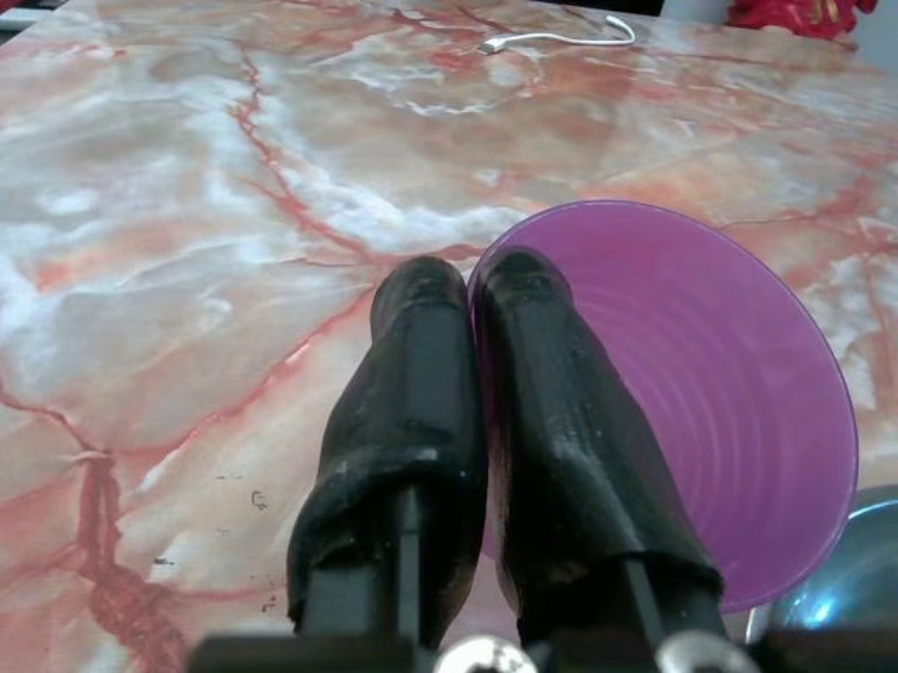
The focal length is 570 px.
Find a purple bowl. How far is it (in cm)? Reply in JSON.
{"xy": [702, 380], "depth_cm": 14.1}
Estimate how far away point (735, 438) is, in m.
0.134
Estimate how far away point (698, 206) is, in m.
0.370
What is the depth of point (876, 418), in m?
0.253
